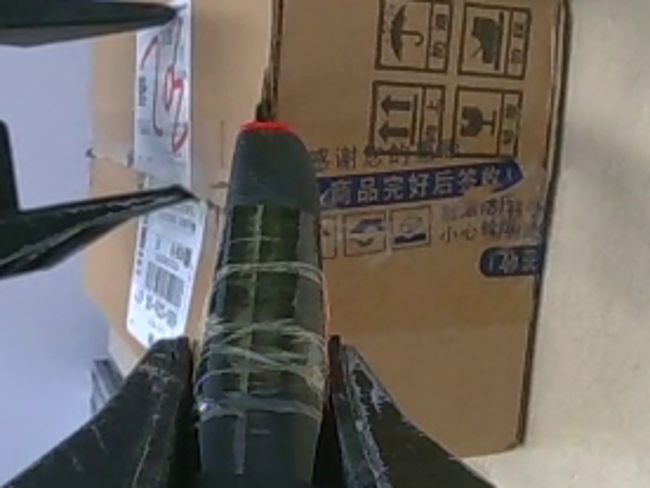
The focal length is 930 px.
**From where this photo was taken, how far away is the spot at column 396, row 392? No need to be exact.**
Approx. 11 in

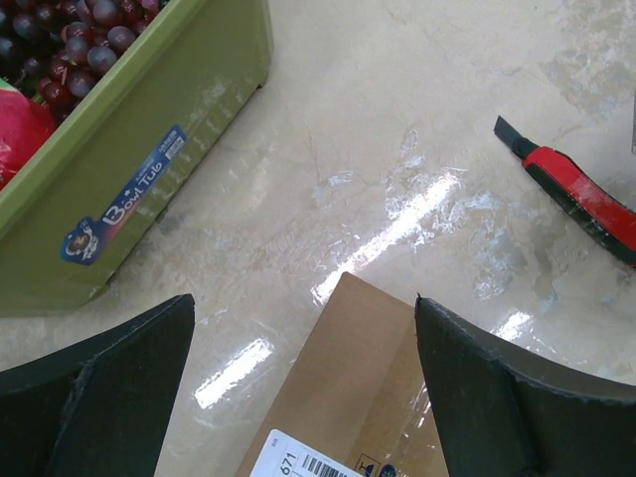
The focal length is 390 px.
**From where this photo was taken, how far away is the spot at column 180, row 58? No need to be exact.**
Approx. 9 in

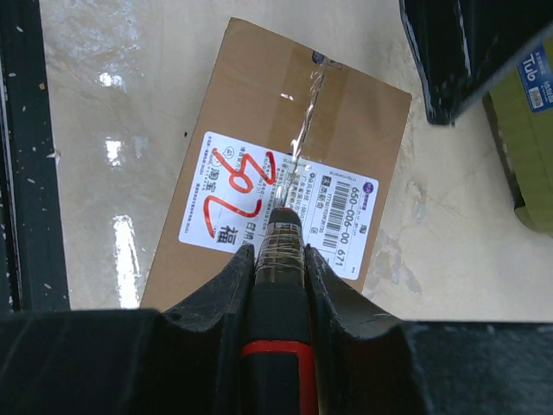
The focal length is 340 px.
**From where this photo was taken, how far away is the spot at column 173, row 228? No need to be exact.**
Approx. 9 in

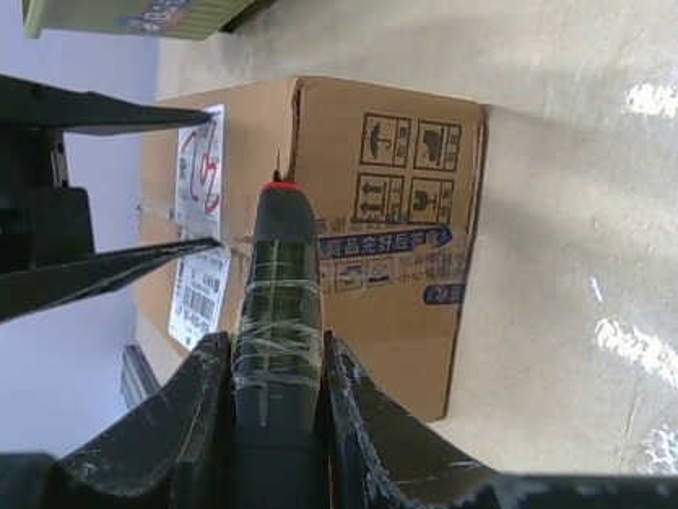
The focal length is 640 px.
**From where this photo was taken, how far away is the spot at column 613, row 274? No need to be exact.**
Approx. 9 in

